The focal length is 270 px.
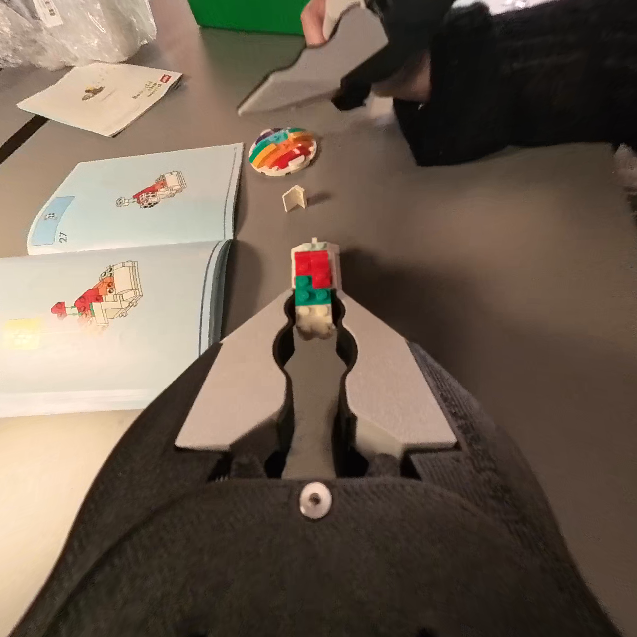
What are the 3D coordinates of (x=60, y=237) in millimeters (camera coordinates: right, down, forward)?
(-213, -67, 221)

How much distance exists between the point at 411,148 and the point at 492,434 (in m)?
0.253

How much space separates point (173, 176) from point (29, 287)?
144 millimetres

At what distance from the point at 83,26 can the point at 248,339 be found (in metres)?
0.490

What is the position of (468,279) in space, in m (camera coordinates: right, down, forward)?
(0.101, -0.026, 0.179)

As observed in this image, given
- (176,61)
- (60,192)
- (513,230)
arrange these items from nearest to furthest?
(513,230), (60,192), (176,61)

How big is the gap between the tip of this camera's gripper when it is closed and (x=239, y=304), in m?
0.066

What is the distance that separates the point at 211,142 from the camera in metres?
0.272

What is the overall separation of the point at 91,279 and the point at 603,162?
0.394m

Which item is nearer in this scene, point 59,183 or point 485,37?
point 485,37

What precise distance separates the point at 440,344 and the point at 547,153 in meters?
0.204

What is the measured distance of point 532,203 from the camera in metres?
0.203

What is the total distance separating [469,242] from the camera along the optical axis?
0.193m

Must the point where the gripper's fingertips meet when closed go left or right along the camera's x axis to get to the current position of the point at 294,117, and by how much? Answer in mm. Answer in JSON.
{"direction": "left", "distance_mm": 25}

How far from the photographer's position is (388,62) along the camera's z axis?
170 mm

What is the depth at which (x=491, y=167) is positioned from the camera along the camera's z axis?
22.3cm

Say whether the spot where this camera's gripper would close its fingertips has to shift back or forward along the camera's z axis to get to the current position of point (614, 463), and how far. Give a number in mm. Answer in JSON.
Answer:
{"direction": "back", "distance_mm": 23}

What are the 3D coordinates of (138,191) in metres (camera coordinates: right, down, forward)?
(-0.162, -0.115, 0.241)

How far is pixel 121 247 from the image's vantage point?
0.216 m

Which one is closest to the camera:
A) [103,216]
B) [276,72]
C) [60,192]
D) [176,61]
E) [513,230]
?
[276,72]

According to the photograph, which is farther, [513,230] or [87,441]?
[513,230]

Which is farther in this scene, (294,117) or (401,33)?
(294,117)

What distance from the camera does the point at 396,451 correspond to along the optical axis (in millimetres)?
63

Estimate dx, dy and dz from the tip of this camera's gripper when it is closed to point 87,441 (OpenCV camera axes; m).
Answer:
(-0.134, 0.087, 0.003)

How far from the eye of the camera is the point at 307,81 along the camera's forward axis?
0.158 metres

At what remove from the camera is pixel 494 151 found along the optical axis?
22.8 cm

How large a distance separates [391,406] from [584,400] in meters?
0.141
